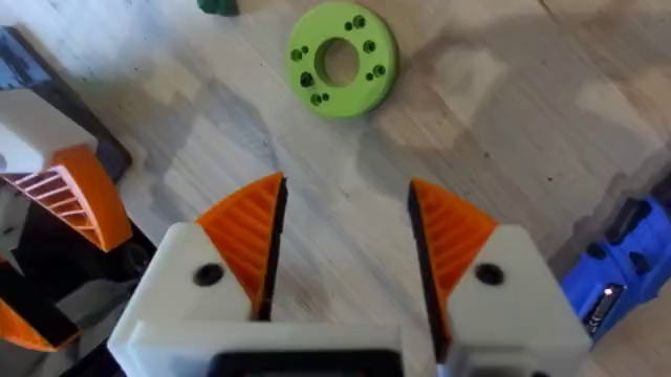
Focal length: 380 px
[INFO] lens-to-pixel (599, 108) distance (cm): 26.9
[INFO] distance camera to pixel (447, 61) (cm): 29.1
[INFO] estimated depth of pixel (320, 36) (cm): 29.5
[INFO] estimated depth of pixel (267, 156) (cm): 36.7
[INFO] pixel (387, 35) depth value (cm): 28.2
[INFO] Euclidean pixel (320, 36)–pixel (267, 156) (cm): 12.6
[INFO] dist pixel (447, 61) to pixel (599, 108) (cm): 11.0
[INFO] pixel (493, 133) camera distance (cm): 29.7
